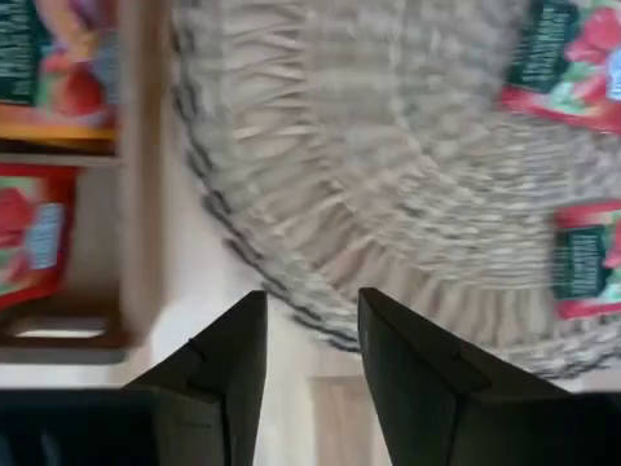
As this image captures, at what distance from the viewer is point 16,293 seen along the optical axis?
17.0 centimetres

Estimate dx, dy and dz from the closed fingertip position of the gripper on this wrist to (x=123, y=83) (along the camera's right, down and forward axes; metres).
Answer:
(-0.076, -0.080, 0.052)

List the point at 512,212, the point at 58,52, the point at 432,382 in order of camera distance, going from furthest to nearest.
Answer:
the point at 512,212
the point at 58,52
the point at 432,382

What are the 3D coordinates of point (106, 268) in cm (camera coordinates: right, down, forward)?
(-10.1, 1.8, 20.0)

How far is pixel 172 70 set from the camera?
20.6cm

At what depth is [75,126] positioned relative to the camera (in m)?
0.165

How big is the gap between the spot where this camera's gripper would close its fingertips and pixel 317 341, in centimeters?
14.5

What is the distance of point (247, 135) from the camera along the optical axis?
0.701ft

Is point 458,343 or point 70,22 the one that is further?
point 70,22

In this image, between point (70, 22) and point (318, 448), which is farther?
point (318, 448)

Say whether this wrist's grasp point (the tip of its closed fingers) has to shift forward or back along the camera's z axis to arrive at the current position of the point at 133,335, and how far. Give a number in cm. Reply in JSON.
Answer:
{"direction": "forward", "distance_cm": 7.3}

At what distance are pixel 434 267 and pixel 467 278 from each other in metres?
0.022

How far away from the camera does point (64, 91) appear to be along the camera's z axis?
161mm

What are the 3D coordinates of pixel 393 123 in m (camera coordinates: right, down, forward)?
(0.043, -0.057, 0.224)

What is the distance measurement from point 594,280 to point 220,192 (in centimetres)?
22.4

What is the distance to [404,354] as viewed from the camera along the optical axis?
78 mm

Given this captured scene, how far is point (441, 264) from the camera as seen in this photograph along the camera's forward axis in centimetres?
24.6

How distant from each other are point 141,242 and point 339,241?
104mm

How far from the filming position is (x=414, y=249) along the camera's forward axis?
0.242m

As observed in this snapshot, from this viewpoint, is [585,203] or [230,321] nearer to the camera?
[230,321]

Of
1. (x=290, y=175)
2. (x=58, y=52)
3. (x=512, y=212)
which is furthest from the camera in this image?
(x=512, y=212)

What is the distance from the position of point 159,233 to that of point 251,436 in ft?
0.533

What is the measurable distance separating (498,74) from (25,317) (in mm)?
262

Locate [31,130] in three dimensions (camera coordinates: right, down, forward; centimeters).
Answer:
(-10.8, -4.0, 15.3)

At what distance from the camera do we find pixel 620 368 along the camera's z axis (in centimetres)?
28.0

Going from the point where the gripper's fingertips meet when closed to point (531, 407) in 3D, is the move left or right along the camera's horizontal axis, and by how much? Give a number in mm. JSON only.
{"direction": "right", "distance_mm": 23}

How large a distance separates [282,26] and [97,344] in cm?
17.2
